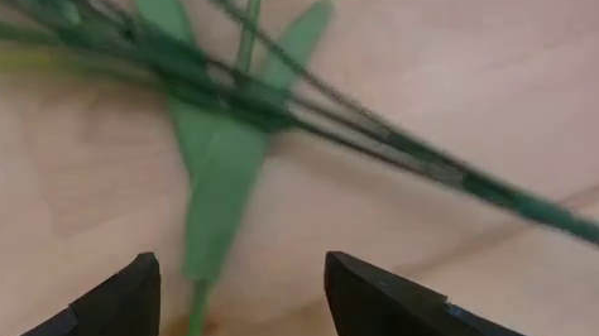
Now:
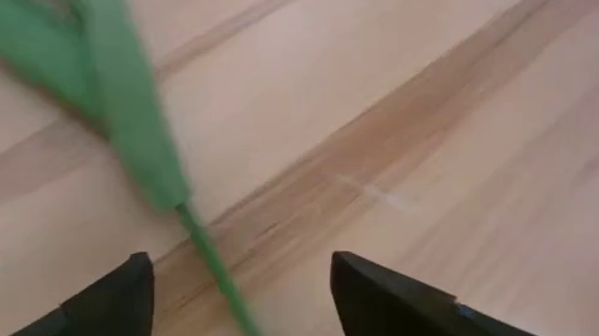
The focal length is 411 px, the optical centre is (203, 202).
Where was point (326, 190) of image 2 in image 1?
out of view
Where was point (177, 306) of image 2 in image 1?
out of view
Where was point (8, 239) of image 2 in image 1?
out of view
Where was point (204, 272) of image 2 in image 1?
out of view
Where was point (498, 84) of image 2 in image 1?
out of view
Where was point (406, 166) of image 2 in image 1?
out of view
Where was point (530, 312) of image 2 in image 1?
out of view
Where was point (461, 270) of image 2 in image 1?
out of view
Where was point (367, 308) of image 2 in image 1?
on the gripper
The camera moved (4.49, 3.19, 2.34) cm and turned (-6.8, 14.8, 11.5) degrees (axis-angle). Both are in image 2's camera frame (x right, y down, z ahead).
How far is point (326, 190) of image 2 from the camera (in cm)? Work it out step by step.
Same point in image 1: out of view, so can't triangulate
Estimated depth ≈ 13.8 cm
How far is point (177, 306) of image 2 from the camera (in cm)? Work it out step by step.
Same point in image 1: out of view, so can't triangulate
Estimated depth ≈ 12.2 cm
